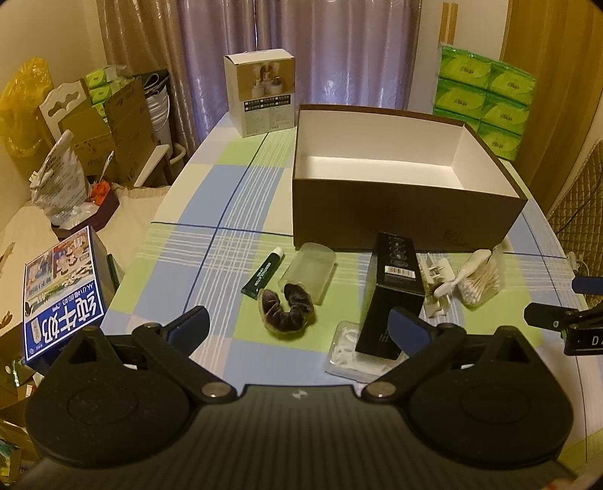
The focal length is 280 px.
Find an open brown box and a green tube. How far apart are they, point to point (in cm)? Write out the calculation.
Open brown box: pixel (400, 215), depth ≈ 34.4 cm
Green tube: pixel (263, 274), depth ≈ 36.2 cm
Gap in the image plane ≈ 19.2 cm
Depth gap = 36.2 - 34.4 = 1.8 cm
Straight-line distance = √(gap in the image plane² + depth gap²) = √(19.2² + 1.8²) = 19.3 cm
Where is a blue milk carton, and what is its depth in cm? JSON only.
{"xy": [64, 298], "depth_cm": 38.4}
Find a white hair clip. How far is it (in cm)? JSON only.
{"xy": [435, 284], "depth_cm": 31.3}
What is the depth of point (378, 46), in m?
1.157
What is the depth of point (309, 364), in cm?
29.2
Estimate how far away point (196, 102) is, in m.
1.460
